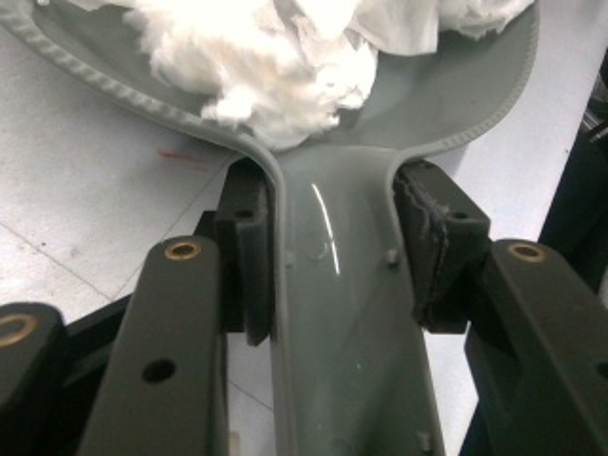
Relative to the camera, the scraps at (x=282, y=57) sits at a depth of 8.7 centimetres.
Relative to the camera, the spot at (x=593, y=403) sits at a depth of 4.4 centimetres.
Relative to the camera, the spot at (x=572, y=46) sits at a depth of 19.6 centimetres.
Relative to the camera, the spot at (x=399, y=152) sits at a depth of 9.2 centimetres.
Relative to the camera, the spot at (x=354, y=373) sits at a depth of 7.4 centimetres.
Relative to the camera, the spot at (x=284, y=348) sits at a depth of 7.5 centimetres.
